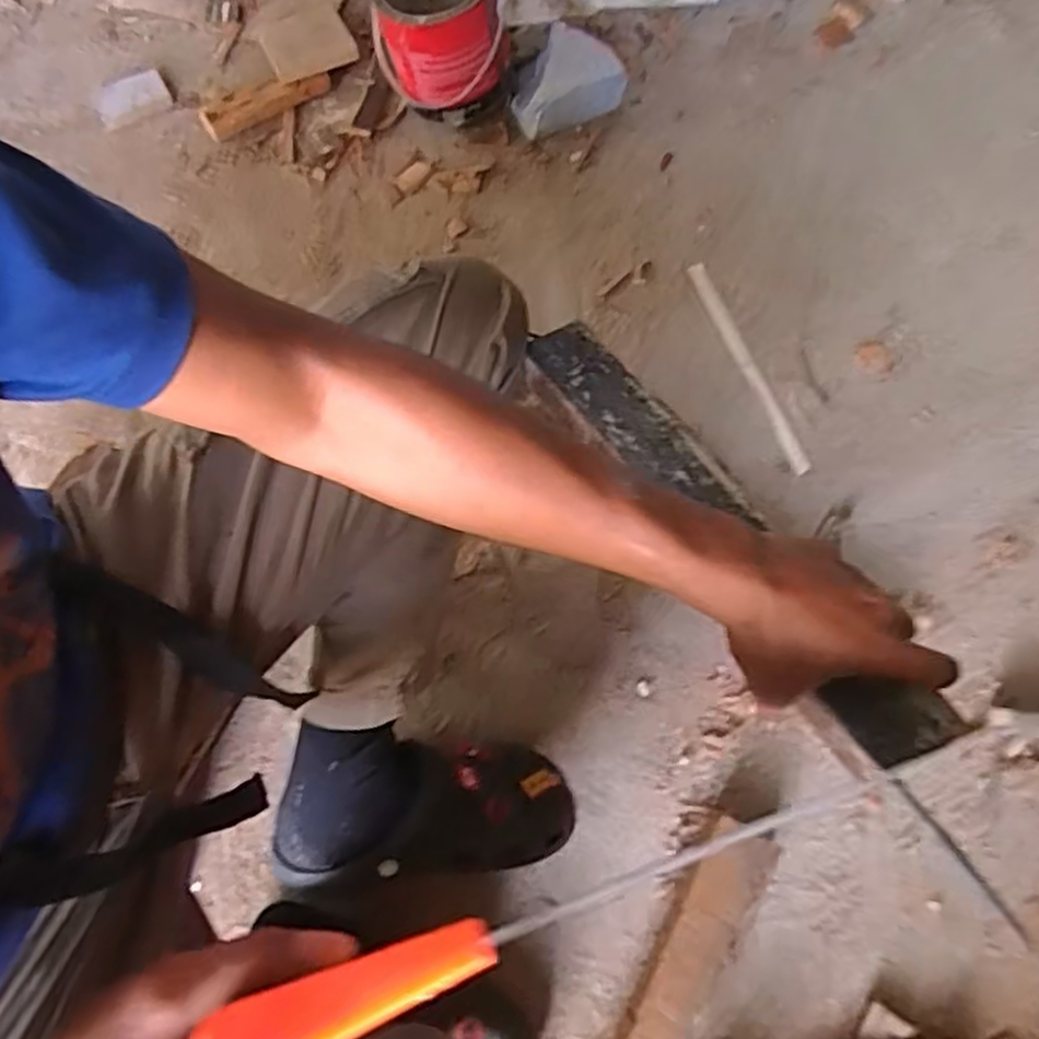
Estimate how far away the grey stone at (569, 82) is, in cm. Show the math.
Endpoints: (560, 22), (560, 133)
Physical size ≈ 14.5 cm
Size in pixels = 133 - 22 = 111 px
Focal length ≈ 760 px
Distance = focal length * physical size / size in pixels = 760 * 14.5 / 111 = 99.3 cm
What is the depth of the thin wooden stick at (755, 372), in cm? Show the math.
Endpoints: (692, 264), (805, 475)
Physical size ≈ 27.3 cm
Size in pixels = sqrt((805 - 692)^2 + (475 - 264)^2) = 239 px
Distance = focal length * physical size / size in pixels = 760 * 27.3 / 239 = 86.8 cm
